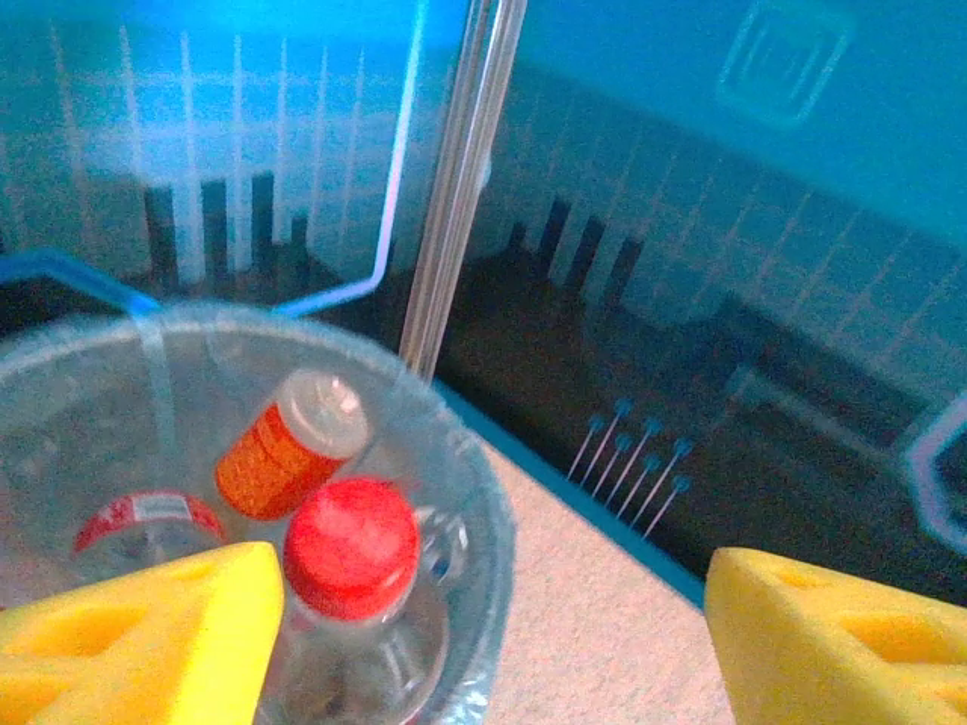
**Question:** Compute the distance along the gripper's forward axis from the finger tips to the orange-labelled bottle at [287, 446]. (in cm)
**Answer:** ~18.9cm.

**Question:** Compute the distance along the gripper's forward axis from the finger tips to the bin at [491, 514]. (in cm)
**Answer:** ~15.0cm.

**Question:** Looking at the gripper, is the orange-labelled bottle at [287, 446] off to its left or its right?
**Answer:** Left.

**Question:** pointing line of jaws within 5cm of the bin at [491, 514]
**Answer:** No.

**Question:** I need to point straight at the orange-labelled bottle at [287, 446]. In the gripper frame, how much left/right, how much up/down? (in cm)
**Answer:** Left by 10.9cm; down by 10.9cm.

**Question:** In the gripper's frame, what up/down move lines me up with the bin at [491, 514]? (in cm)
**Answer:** Down by 12.0cm.

